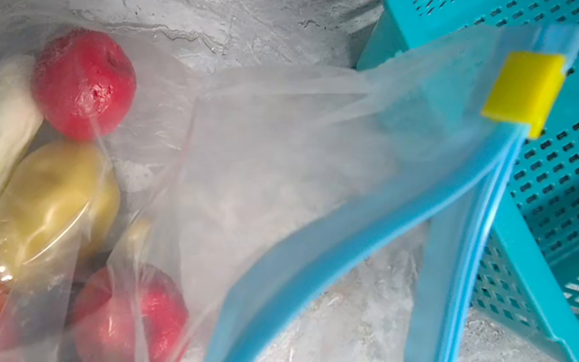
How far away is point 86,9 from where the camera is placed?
292mm

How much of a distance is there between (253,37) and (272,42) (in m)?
0.015

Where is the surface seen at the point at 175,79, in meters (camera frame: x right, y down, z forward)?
(-0.082, -0.068, 0.310)

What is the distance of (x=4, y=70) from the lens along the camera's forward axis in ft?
0.779

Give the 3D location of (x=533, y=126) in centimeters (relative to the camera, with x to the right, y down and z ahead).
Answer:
(4.9, -1.1, 11.7)

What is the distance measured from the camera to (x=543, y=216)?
1.302ft

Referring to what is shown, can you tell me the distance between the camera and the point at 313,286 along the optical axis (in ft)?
0.289

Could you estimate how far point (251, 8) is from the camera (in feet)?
1.112

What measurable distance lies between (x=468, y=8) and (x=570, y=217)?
0.533ft

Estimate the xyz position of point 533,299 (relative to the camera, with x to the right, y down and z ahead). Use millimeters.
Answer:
(108, 53, 255)

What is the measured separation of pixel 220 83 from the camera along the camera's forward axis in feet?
1.057

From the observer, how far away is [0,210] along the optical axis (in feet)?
0.690

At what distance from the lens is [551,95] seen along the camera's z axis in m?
0.116

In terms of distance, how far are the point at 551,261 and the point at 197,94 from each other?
282 mm

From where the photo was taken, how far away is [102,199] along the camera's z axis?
0.244 m
